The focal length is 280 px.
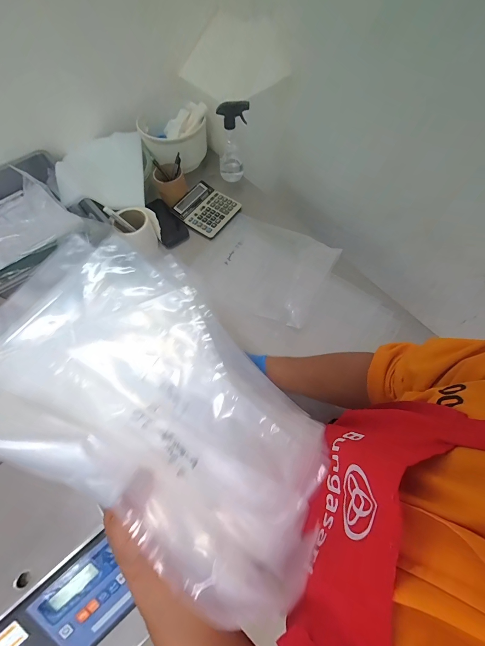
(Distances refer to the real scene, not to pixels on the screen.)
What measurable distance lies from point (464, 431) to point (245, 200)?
2.469 ft

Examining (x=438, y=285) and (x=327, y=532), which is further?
(x=438, y=285)

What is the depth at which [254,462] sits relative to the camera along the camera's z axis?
0.264 m

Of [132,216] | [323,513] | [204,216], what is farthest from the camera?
[204,216]

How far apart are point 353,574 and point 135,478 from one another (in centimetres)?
19.9

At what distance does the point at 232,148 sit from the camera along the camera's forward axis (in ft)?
2.613

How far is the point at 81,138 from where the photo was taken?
0.840 m

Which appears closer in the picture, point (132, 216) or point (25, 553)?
point (25, 553)

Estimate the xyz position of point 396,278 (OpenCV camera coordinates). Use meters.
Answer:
(0.530, -0.152, 0.948)

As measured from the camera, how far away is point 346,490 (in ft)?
0.870

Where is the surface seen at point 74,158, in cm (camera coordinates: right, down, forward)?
(-53.6, -52.5, 87.9)

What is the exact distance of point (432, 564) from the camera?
0.171 meters

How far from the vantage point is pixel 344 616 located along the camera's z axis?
0.201 metres

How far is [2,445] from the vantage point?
21.4cm

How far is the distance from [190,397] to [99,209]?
2.010 feet

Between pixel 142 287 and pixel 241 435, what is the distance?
0.179m

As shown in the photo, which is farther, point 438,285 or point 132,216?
point 438,285

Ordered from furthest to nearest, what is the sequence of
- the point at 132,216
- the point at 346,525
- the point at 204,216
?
1. the point at 204,216
2. the point at 132,216
3. the point at 346,525

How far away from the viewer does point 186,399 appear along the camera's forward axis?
0.273 m

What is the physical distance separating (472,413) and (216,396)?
0.219 metres

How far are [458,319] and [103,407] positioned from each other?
3.401 ft

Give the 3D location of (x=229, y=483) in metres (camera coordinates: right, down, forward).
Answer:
(-0.012, 0.153, 0.261)

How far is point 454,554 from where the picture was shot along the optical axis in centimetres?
16.3
